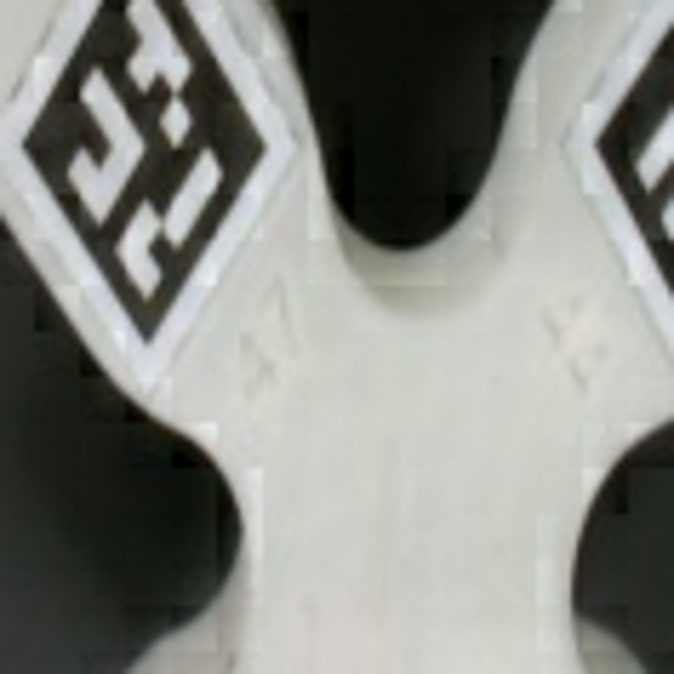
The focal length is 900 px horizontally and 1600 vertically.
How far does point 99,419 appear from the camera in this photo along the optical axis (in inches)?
5.79

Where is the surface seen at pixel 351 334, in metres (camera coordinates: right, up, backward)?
(0.002, 0.000, -0.109)

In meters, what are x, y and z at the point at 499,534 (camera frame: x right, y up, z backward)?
(0.020, -0.014, -0.118)

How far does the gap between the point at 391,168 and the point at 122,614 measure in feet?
0.208

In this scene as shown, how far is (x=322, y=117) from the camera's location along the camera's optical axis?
14.1 centimetres

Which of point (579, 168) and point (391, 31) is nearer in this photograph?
point (579, 168)

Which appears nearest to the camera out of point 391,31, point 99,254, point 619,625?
point 99,254

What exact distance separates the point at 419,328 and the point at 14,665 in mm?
87

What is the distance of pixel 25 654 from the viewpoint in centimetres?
15.5

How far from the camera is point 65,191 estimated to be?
3.91 inches

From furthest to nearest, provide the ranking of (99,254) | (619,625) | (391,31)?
(619,625) → (391,31) → (99,254)

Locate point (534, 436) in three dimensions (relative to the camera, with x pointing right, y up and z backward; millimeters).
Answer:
(24, -7, -116)

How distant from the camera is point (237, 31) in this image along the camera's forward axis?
99mm

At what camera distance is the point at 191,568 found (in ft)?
0.511

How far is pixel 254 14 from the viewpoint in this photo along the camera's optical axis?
0.327ft

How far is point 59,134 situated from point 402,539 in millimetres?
51

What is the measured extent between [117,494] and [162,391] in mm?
48

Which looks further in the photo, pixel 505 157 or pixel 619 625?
pixel 619 625

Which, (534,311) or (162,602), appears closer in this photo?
(534,311)

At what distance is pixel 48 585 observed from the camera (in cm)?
15.3

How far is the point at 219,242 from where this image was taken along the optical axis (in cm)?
10.4
